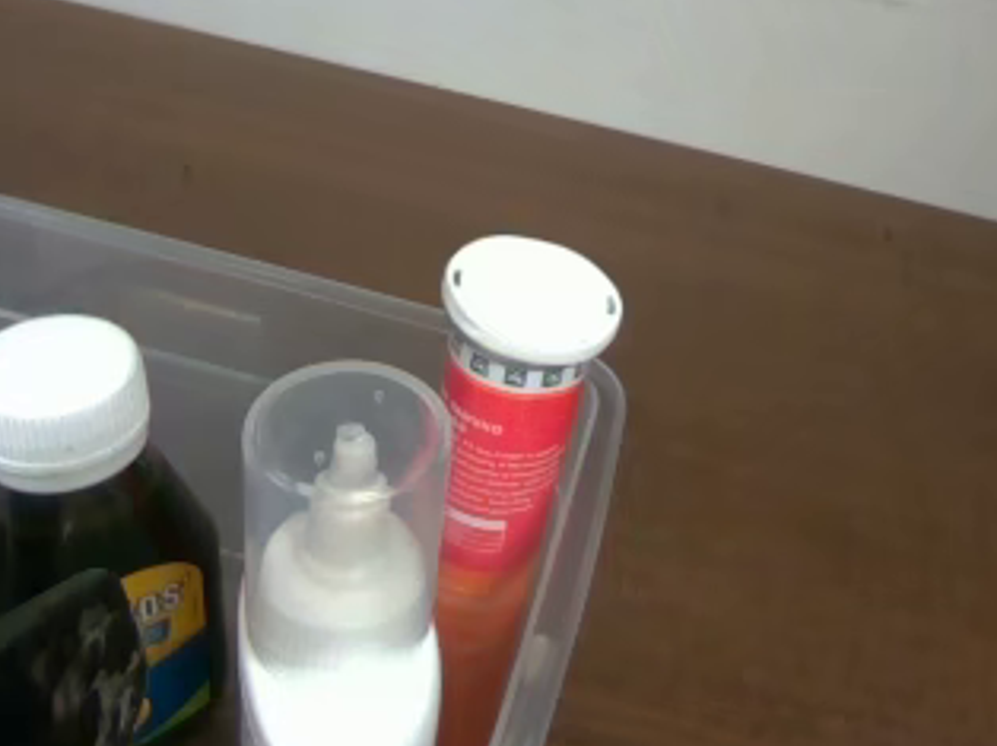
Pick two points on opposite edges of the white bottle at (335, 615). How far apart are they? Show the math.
Actual size ≈ 3.0 cm
Endpoints: (246, 615), (430, 615)
Size in pixels = 430 - 246 = 184 px
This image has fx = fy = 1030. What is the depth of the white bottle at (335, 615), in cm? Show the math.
Depth = focal length * actual size / size in pixels = 1030 * 3.0 / 184 = 16.8 cm
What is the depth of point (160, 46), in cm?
60.6
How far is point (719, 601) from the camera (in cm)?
32.6
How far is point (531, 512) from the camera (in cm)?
21.3
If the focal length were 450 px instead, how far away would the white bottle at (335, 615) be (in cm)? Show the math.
Depth = focal length * actual size / size in pixels = 450 * 3.0 / 184 = 7.3 cm
